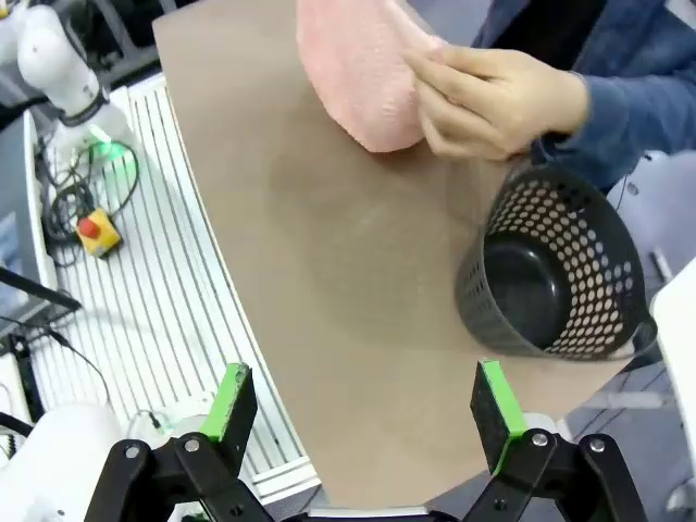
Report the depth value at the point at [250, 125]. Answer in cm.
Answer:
About 68.5 cm.
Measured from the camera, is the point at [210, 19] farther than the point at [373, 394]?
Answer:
Yes.
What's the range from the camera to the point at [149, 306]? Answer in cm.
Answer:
About 72.7 cm.
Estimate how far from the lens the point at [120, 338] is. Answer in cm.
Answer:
About 70.5 cm.
